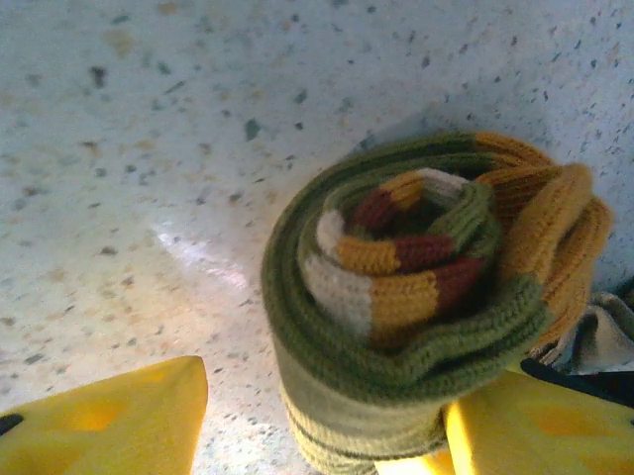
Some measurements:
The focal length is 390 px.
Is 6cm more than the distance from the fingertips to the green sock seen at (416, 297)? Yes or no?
Yes.
